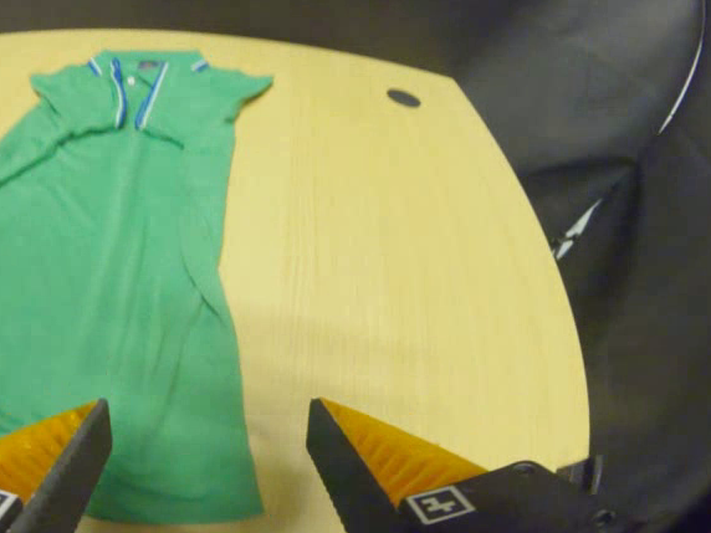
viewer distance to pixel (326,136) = 43.3 centimeters
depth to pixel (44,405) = 17.2 centimeters
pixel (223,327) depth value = 25.4 centimeters
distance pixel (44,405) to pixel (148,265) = 13.8 centimeters
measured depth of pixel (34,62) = 37.4 centimeters
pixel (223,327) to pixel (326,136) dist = 28.6 centimeters
